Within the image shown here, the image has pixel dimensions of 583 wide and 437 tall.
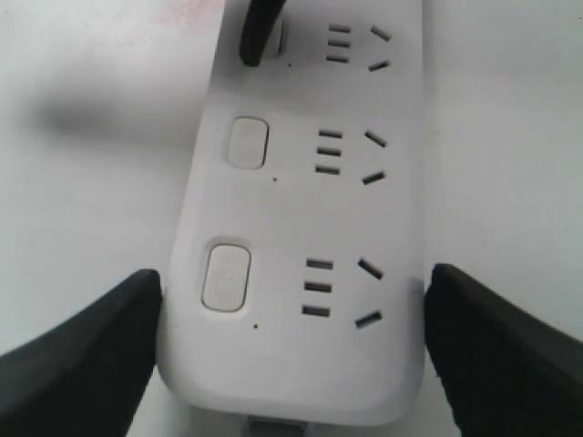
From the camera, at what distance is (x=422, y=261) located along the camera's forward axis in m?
0.12

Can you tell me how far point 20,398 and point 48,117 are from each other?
0.13 meters

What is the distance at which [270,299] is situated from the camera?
0.364ft

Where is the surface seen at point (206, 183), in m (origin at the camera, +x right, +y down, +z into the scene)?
(-0.023, -0.004, 0.121)

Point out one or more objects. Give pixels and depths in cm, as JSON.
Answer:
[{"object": "power strip", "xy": [301, 219], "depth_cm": 11.9}]

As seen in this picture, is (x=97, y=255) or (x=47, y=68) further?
(x=47, y=68)

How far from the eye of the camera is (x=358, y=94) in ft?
0.45

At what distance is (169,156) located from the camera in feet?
0.54

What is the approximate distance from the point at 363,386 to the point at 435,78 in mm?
131

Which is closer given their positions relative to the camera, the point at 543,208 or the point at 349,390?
the point at 349,390

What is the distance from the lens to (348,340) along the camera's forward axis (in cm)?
10.9

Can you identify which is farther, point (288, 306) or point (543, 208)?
point (543, 208)

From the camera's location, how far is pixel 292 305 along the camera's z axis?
111mm

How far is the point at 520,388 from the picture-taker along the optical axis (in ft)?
0.20

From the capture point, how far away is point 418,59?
14.5cm

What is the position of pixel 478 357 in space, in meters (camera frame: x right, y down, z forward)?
(0.030, 0.026, 0.073)

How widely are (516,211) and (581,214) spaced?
2.5 centimetres

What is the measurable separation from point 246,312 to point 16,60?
0.454ft
